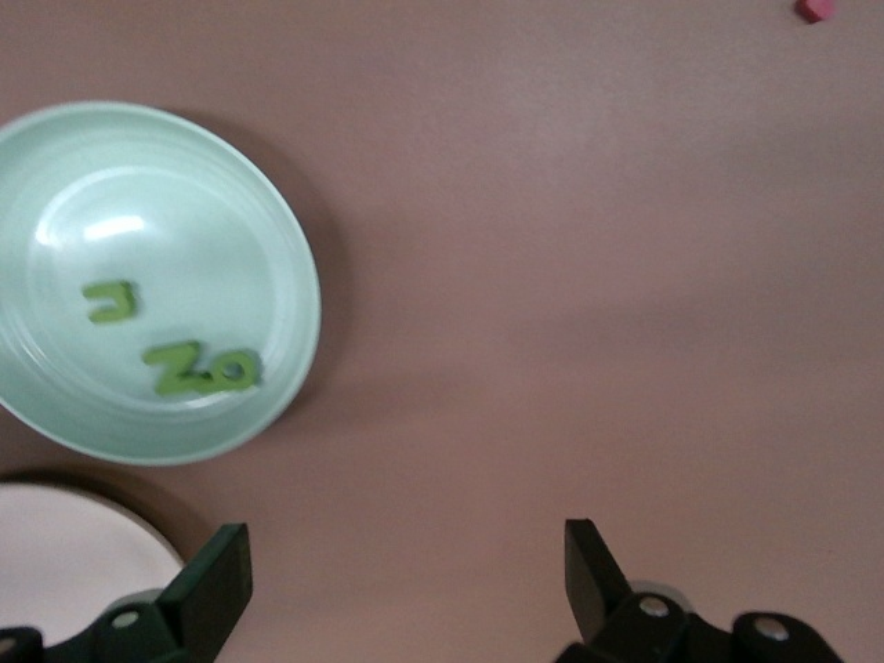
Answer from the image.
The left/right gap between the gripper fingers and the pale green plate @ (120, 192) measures 16.6 cm left.
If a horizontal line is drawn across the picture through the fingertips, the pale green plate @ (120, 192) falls above it.
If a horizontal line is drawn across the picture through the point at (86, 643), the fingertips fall above it.
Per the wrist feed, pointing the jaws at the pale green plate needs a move up.
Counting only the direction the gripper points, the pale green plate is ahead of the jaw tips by 14.5 cm.
